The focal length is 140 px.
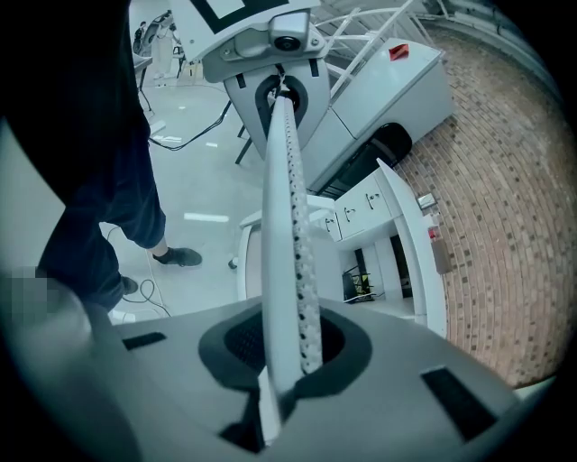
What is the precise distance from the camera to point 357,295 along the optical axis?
104.9 centimetres

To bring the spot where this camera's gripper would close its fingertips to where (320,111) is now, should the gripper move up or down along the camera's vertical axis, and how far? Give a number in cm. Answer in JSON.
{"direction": "up", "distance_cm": 16.0}

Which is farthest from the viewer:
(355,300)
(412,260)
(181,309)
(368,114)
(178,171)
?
(355,300)

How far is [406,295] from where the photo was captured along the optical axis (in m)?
0.779

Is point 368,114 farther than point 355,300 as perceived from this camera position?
No

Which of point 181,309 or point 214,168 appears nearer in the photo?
point 181,309

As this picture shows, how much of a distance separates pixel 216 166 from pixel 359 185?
1069 mm

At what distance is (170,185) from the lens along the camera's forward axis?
0.746 metres

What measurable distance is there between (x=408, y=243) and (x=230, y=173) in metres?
1.249

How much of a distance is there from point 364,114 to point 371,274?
1.283 meters

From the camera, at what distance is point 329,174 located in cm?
109.3

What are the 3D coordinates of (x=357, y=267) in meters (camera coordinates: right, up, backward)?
(0.692, -0.386, -1.230)

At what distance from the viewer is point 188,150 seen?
2.925 ft

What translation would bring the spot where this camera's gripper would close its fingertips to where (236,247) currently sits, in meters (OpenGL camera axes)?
(-0.316, -0.068, -0.719)

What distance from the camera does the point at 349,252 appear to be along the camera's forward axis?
1.282 meters

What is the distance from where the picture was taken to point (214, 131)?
1073mm

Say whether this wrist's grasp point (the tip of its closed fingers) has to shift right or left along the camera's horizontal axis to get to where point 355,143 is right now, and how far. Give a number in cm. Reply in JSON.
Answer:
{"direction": "right", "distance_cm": 48.9}

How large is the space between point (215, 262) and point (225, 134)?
1.201 meters

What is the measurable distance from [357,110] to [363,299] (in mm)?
1473

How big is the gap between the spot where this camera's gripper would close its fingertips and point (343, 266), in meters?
1.238

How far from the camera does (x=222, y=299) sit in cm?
67.4

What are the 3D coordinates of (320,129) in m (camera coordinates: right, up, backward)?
(0.303, 0.911, -1.068)

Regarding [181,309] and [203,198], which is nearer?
[181,309]

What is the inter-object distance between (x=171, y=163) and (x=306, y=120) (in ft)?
3.939

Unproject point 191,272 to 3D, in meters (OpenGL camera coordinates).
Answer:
(-0.541, -0.245, -0.653)

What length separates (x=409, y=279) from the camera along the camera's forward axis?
32.52 inches

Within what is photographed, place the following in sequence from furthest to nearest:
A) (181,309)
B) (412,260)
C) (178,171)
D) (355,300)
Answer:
(355,300)
(178,171)
(181,309)
(412,260)
